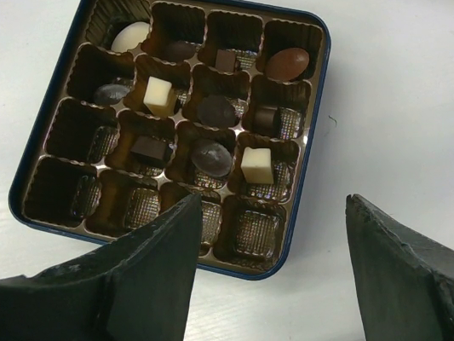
If you had to point to where the brown gridded liner is, would you point right or left of centre? Answer: left
Which side edge of the image is the brown gridded liner close to, left or right? Answer: left
